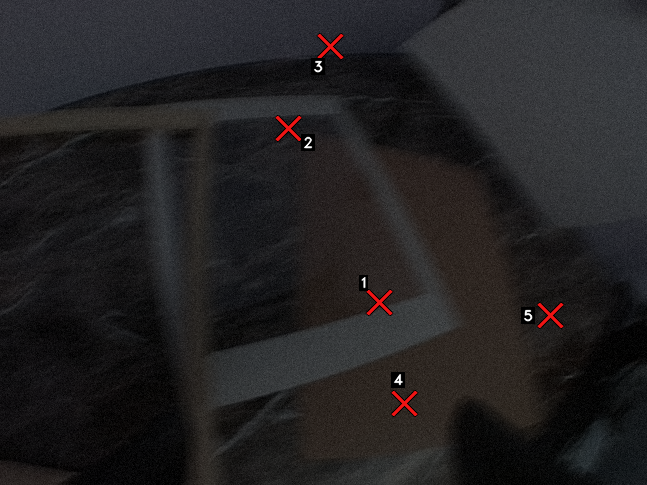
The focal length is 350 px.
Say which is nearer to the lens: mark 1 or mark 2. Mark 1.
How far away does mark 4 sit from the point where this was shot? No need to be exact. Around 31 cm.
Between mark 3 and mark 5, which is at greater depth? Mark 3.
